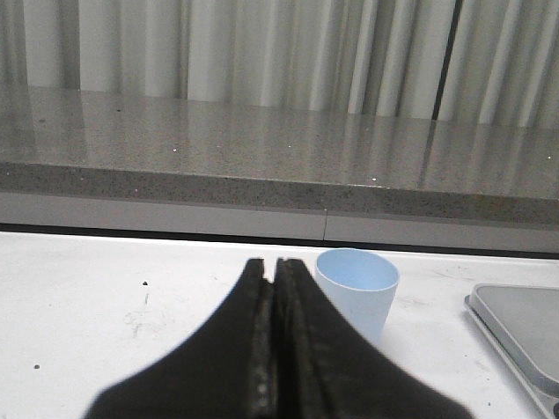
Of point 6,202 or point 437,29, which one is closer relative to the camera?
point 6,202

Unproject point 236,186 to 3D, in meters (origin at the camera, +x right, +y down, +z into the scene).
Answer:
(-0.057, -0.031, 0.571)

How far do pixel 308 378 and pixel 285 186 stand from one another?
50.4 cm

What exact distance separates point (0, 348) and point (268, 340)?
0.39 m

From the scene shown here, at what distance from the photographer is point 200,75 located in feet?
3.52

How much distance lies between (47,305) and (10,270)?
92 millimetres

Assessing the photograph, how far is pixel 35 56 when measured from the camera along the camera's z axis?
1026mm

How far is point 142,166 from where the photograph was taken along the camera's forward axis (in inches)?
22.41

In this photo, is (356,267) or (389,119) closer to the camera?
(356,267)

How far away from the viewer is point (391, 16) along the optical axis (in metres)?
0.99

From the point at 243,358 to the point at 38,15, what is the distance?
117.5 cm

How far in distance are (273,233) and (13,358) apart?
1.103 feet

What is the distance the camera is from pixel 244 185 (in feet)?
1.87

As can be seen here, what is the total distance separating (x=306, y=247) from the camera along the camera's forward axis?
0.60m

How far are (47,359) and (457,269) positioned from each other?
1.598 feet

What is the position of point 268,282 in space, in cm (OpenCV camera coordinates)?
(-0.3, 1.9, 11.6)

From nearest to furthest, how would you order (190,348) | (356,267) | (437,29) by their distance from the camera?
1. (190,348)
2. (356,267)
3. (437,29)

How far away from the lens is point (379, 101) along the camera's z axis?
42.08 inches

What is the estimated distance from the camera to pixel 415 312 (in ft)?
1.59

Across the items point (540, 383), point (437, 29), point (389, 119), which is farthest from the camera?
point (389, 119)

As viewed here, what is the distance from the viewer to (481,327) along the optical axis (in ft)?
1.44

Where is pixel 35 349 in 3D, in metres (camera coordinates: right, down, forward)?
(-0.209, 0.120, 0.379)

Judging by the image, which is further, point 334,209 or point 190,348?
point 334,209
